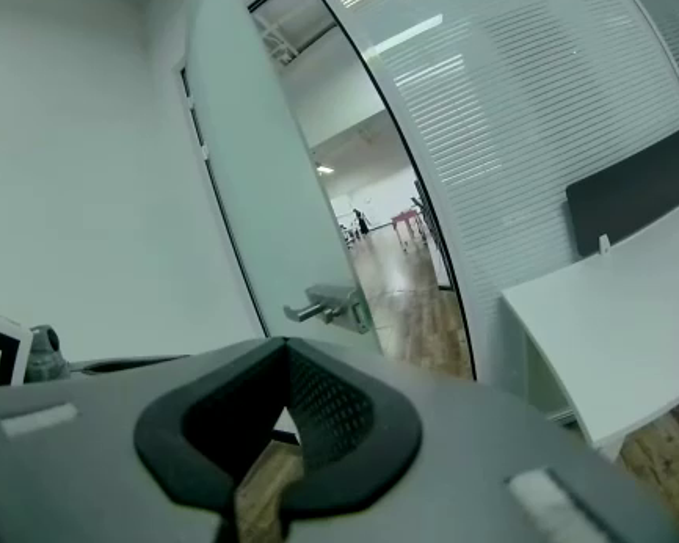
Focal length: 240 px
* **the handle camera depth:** 471 mm
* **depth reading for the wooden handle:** wooden handle not found
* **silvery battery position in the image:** silvery battery not visible
